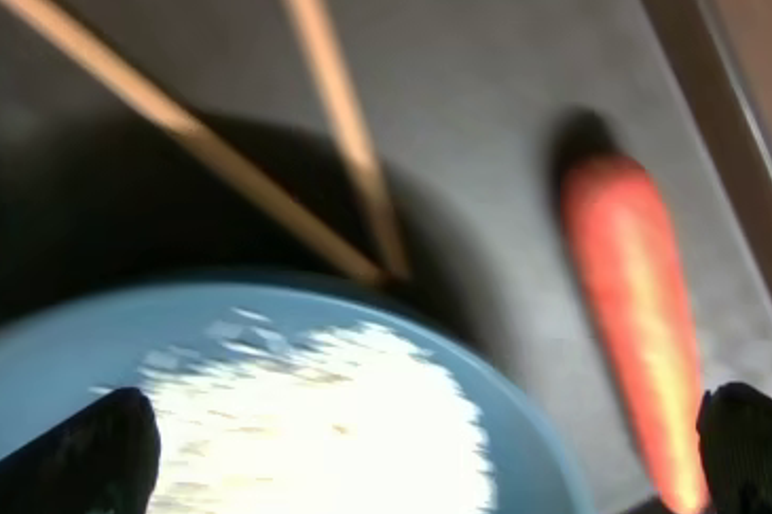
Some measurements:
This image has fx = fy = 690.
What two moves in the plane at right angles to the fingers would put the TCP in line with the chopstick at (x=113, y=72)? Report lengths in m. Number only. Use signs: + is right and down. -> -0.086, -0.016
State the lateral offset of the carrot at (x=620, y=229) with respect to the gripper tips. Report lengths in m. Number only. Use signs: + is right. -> +0.054
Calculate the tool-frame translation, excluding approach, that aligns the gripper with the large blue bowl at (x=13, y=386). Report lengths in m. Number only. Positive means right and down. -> -0.117, +0.065
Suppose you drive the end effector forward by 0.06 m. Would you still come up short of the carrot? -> yes
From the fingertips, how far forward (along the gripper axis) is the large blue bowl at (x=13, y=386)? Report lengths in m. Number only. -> 0.076
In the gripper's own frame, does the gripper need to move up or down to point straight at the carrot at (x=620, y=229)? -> down
